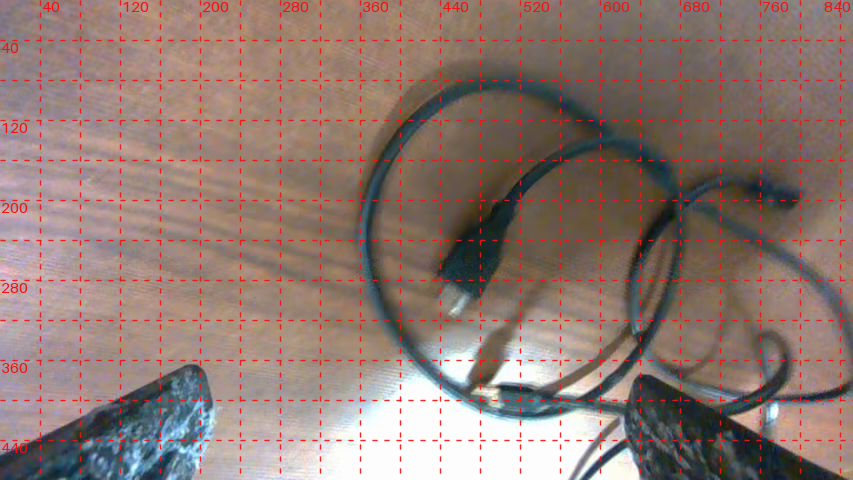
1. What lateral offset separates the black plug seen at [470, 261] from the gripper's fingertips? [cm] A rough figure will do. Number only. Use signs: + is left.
-2
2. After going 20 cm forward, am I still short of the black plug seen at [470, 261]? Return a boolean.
false
